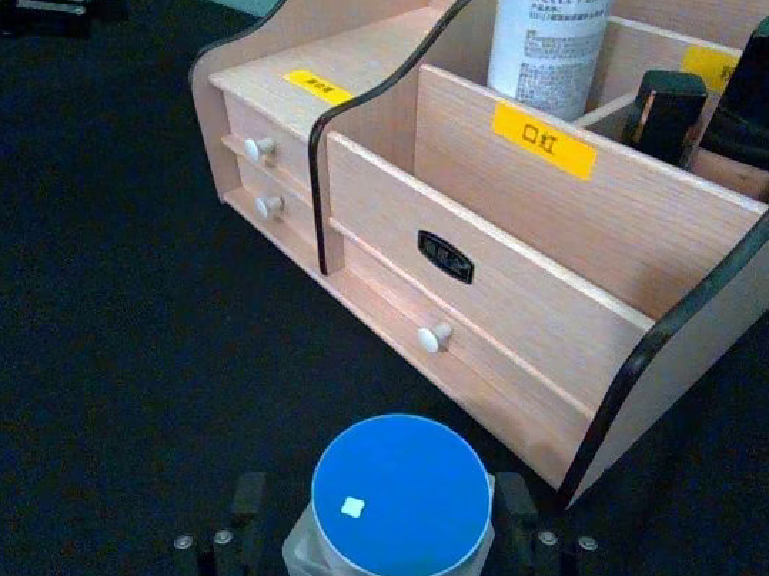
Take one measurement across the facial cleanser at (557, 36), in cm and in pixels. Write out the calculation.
Physical span ≈ 4.3 cm
Edges: (495, 21), (599, 47)
Span in the image = √((599 − 495)² + (47 − 21)²) = 107 px
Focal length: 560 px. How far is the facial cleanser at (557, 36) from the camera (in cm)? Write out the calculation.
Distance = focal length × physical span ÷ span in the image = 560 × 4.3 ÷ 107 = 22.5 cm
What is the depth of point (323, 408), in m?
0.26
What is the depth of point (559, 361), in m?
0.20
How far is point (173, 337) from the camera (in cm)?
29.1
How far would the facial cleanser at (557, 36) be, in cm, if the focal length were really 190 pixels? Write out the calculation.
Distance = focal length × physical span ÷ span in the image = 190 × 4.3 ÷ 107 = 7.6 cm
